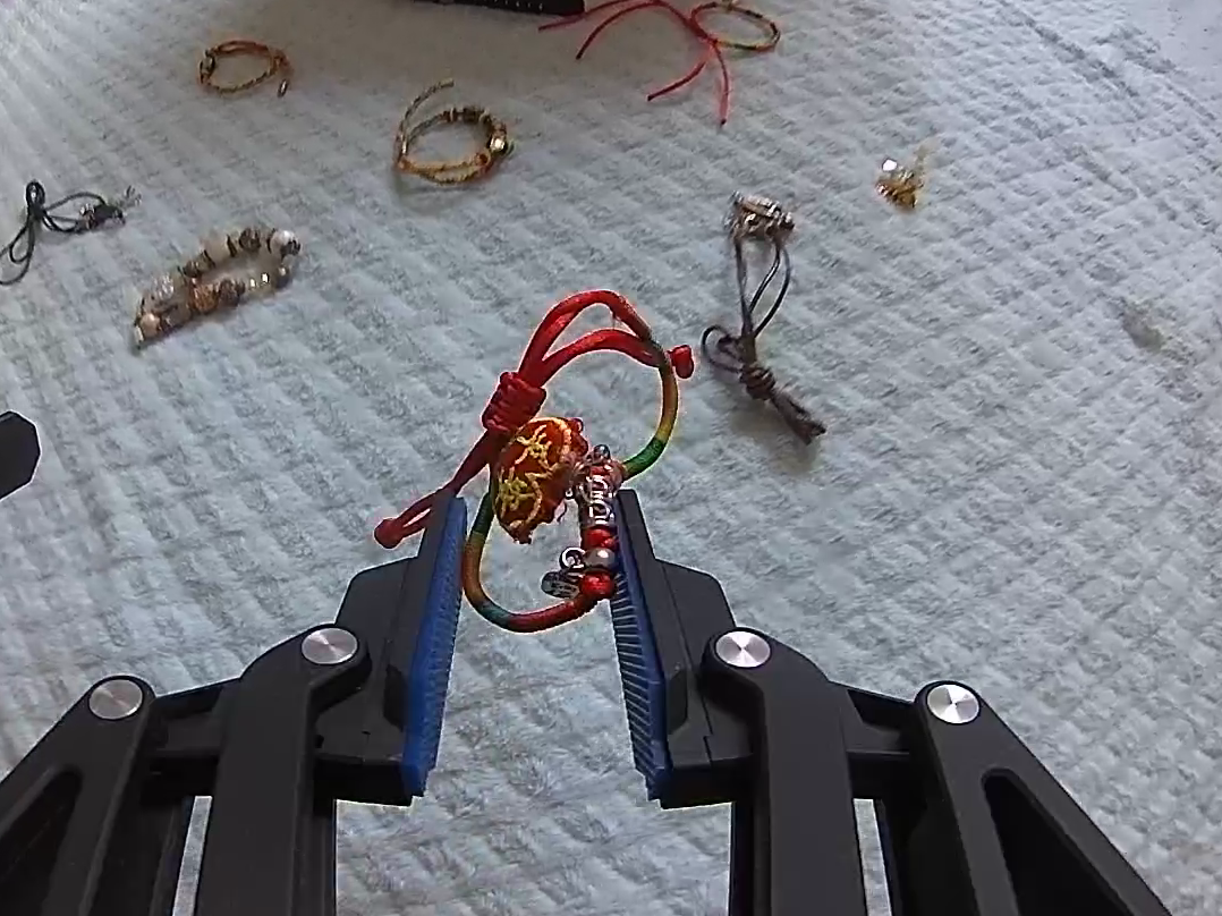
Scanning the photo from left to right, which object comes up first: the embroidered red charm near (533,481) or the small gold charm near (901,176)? the embroidered red charm
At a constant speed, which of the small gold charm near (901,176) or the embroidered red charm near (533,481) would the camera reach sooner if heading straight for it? the embroidered red charm
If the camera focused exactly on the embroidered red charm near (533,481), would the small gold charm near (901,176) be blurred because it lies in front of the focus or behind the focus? behind the focus
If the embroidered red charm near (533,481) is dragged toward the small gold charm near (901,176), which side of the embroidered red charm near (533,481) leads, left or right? right
